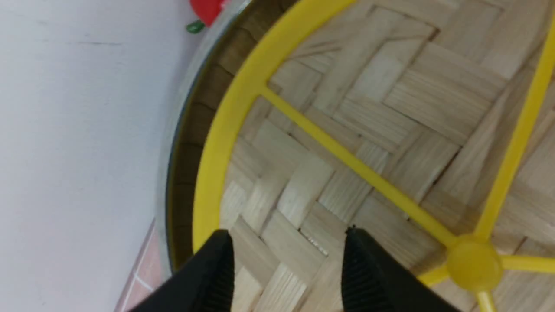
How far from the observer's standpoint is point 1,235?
0.698ft

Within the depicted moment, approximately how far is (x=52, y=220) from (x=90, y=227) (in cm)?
3.0

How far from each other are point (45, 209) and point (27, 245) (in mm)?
24

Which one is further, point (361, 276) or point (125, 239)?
point (125, 239)

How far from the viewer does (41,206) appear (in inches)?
8.87

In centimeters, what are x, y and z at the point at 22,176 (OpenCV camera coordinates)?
(-13.5, 0.8, 20.7)

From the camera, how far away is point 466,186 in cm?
13.6

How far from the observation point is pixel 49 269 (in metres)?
0.25

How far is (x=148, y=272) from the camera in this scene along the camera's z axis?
0.31 metres

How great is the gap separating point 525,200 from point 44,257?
25.7cm

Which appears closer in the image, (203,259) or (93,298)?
(203,259)

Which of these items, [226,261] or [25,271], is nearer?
[226,261]

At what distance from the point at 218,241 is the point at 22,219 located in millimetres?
171

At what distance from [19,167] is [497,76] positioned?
8.76 inches

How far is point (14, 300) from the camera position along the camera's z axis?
9.43 inches

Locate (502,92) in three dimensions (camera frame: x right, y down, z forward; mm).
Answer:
(76, -24, 135)

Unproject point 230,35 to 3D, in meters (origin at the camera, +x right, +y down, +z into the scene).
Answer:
(-0.027, -0.069, 0.215)

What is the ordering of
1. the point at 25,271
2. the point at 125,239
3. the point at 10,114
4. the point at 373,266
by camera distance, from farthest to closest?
the point at 125,239
the point at 25,271
the point at 10,114
the point at 373,266

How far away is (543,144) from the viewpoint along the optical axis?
0.13 metres

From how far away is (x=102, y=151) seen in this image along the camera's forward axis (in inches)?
9.53

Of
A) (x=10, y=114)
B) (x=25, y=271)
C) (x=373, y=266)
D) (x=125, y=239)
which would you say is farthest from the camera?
(x=125, y=239)

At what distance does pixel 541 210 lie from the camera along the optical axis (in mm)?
125

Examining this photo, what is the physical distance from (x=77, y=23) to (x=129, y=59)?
0.124 feet
